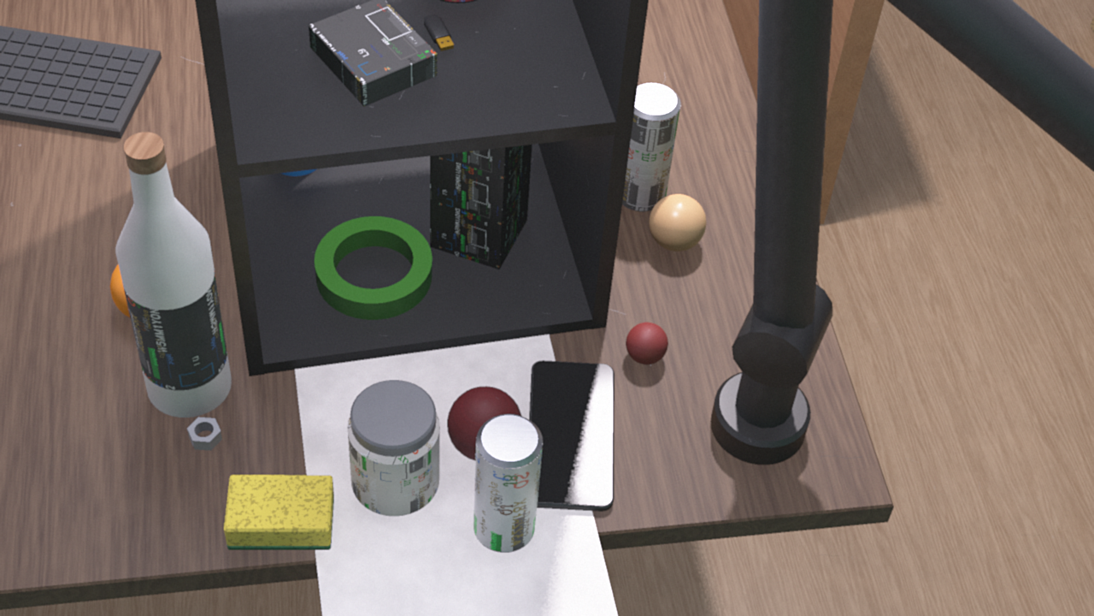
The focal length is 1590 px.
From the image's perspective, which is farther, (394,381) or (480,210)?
(480,210)

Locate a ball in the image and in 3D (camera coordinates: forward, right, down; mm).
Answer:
(646, 343), at (1471, 92, 33)

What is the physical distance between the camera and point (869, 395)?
238.5 centimetres

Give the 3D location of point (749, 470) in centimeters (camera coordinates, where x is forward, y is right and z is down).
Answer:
(142.7, 18.1, 14.6)

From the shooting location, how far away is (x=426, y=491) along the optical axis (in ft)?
4.465

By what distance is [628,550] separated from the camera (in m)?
2.187

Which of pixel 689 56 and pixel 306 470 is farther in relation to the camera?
pixel 689 56

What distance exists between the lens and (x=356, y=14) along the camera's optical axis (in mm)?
1349

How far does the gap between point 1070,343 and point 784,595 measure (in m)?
0.673

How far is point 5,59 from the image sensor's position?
1.699 m

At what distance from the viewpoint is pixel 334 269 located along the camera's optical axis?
150.3 cm

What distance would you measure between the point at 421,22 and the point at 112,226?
16.08 inches

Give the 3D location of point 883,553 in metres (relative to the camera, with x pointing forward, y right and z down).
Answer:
(2.207, 0.466, 0.339)

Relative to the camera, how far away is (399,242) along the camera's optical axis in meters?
1.542

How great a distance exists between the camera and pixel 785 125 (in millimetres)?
1157

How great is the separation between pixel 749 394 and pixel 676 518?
125mm

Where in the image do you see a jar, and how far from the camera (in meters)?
(394, 447), 1.297 meters

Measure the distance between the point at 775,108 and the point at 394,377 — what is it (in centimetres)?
49.1

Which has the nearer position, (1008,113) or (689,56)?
(689,56)
